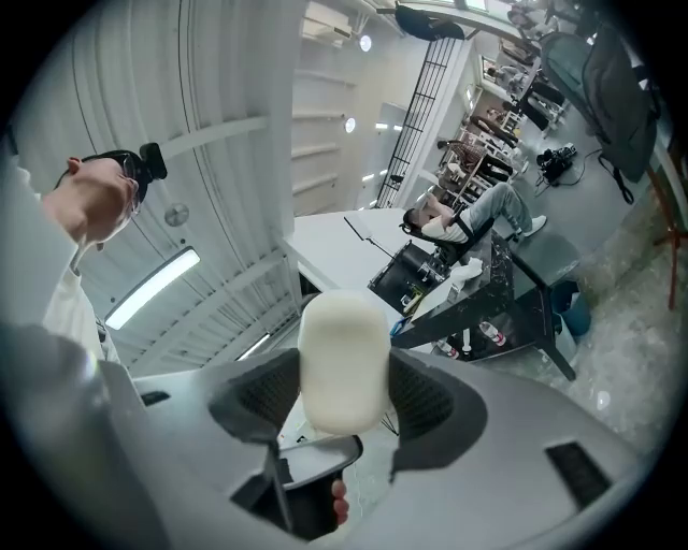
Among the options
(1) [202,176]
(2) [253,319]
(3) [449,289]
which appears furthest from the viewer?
(2) [253,319]

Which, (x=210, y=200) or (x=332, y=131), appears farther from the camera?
(x=332, y=131)

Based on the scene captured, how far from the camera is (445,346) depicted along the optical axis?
1.074 metres

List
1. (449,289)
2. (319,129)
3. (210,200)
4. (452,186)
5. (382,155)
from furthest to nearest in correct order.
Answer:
(382,155)
(319,129)
(452,186)
(210,200)
(449,289)

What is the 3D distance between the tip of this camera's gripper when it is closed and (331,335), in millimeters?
21

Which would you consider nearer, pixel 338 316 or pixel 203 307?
pixel 338 316

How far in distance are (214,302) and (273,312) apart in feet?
6.196

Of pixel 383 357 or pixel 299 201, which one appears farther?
pixel 299 201

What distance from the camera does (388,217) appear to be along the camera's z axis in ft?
13.987

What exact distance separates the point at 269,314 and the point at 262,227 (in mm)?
2410

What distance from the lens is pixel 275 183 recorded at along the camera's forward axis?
1565mm

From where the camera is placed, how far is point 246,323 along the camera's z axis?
334.1 centimetres

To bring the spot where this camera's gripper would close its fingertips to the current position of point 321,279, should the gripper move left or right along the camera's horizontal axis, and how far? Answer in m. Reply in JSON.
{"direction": "left", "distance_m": 0.255}

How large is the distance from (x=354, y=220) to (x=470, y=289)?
1753 millimetres

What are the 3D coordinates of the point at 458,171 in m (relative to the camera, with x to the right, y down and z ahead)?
(3.752, -3.231, 4.075)

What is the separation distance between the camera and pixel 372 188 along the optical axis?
23.878ft

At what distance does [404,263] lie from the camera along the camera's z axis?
9.226 ft

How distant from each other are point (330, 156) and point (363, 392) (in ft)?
27.016

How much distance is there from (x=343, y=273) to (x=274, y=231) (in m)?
1.201

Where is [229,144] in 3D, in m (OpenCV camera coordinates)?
(-1.056, -1.199, 1.111)

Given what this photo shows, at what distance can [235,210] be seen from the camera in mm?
1655

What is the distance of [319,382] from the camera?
8.7 centimetres

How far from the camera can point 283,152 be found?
1.362 metres

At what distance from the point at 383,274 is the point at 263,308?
2851mm

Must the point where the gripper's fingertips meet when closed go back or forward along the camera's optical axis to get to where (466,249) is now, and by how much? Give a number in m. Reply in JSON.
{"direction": "forward", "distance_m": 1.328}

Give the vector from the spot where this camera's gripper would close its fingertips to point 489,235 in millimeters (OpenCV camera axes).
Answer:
(819, -250, 595)

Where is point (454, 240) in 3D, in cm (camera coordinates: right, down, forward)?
(116.5, -32.8, 147.6)
